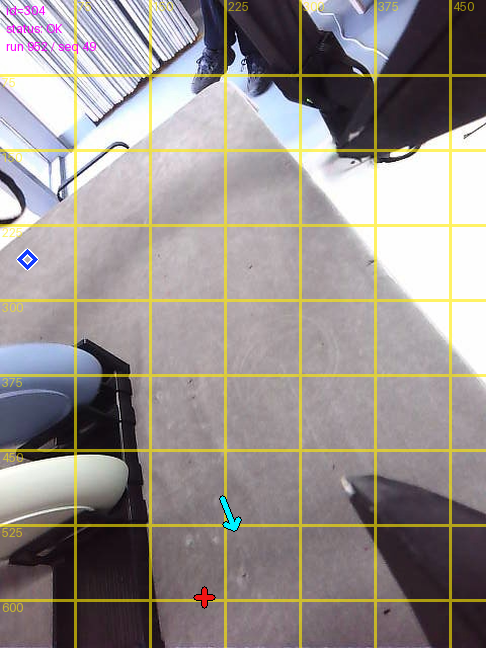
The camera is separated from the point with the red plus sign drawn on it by 40.6 centimetres.
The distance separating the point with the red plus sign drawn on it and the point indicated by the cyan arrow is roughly 6.2 centimetres.
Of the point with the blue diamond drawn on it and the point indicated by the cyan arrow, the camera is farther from the point with the blue diamond drawn on it.
